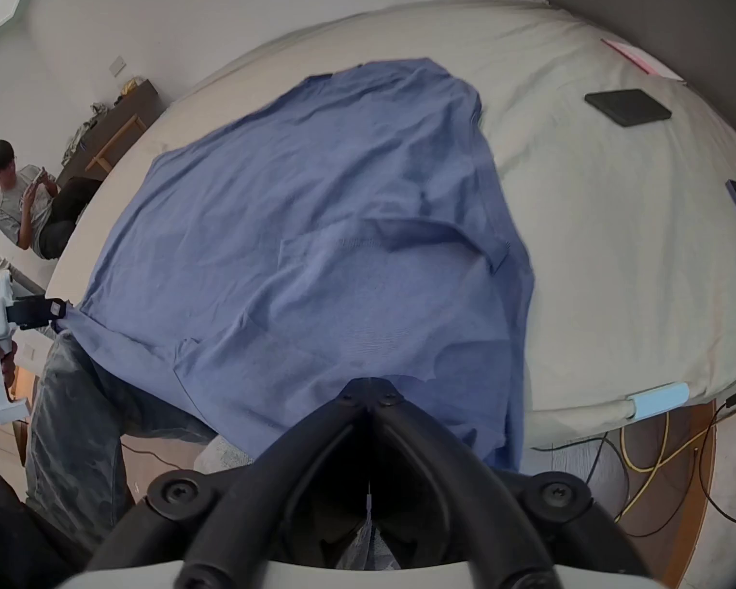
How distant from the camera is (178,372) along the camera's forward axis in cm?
18.5

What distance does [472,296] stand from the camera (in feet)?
0.517

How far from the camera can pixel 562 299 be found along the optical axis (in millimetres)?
151

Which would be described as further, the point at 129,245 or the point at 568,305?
the point at 129,245

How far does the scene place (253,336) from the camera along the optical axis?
0.611ft

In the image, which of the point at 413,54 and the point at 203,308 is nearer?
the point at 203,308

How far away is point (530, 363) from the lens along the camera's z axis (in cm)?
14.3

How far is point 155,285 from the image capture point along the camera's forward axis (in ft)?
0.876

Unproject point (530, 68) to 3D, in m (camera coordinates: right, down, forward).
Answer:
(0.254, -0.340, 0.273)

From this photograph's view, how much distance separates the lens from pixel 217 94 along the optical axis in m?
0.654

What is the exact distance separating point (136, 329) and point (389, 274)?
0.293 meters

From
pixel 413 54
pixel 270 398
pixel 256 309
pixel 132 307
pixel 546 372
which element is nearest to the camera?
pixel 546 372

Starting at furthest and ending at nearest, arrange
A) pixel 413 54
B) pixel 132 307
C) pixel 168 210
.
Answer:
1. pixel 413 54
2. pixel 168 210
3. pixel 132 307

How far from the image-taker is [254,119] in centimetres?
38.8

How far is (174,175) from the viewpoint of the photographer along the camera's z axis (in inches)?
14.85

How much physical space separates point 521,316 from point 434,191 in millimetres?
117

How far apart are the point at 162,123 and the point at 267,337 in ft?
4.150

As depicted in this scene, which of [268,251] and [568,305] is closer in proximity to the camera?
[568,305]

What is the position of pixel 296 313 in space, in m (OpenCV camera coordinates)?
(-0.050, 0.013, 0.188)

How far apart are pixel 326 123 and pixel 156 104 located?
6.290 feet

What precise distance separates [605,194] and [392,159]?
0.651 feet

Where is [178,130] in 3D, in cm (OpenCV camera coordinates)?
(-57.5, -47.3, 59.0)

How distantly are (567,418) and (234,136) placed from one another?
55.4 centimetres
